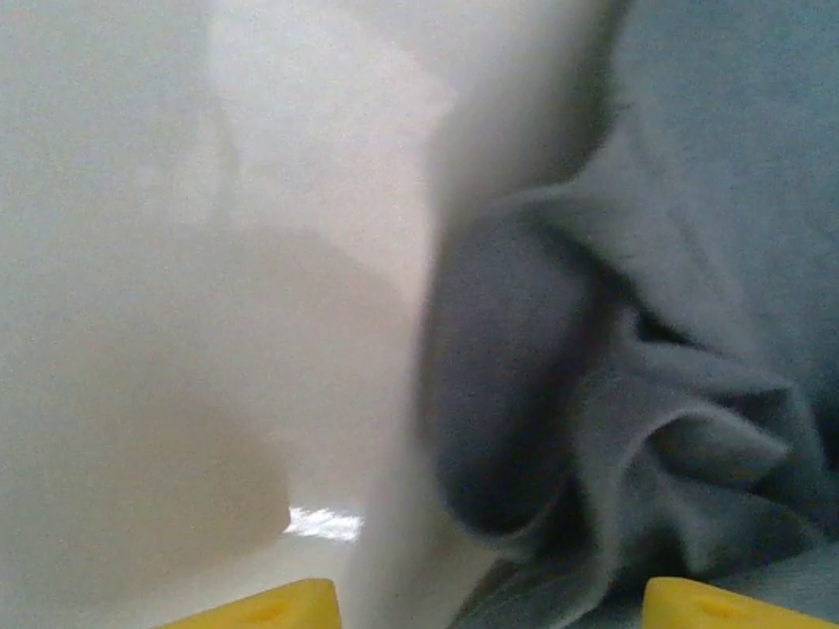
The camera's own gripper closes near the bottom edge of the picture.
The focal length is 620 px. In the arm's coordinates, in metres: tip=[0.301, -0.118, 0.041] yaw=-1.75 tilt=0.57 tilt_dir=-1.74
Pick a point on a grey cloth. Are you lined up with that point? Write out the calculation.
Grey cloth: at (707, 367)
Where the gripper would land: (414, 519)
Gap right in the image ≈ 0.043 m
Gap up in the image ≈ 0.029 m
Image right, in the arm's axes = (cos(yaw), sin(yaw)) = (cos(-1.75), sin(-1.75)) = (-0.178, -0.984)
Image up, in the arm's axes = (-sin(yaw), cos(yaw)) = (0.984, -0.178)
Move = gap right × image right + gap up × image up = 0.043 × (-0.178, -0.984) + 0.029 × (0.984, -0.178) = (0.021, -0.047) m
Target = tip + move = (0.301, -0.118) + (0.021, -0.047) = (0.322, -0.165) m
Length of the move = √(0.021² + (-0.047)²) = 0.051 m
Lined up (within 0.02 m)? 0.051 ≥ 0.02, so no
